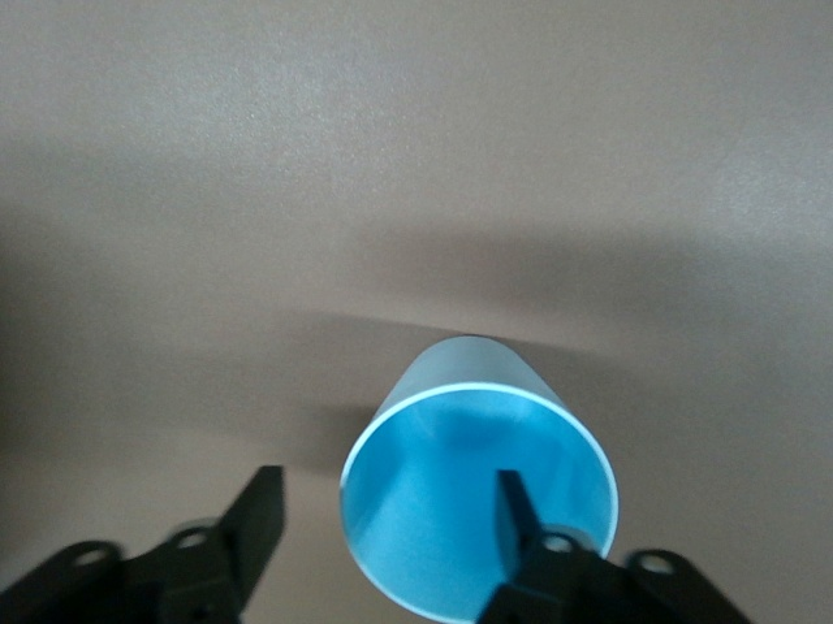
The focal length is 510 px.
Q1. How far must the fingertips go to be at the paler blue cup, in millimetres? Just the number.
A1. 68

